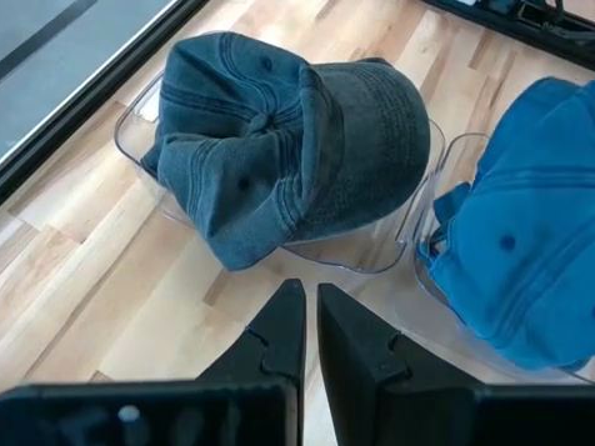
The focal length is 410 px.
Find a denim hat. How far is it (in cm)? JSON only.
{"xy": [288, 155], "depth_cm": 27.2}
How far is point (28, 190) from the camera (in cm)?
41.1
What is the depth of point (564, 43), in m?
0.546
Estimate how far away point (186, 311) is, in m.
0.372
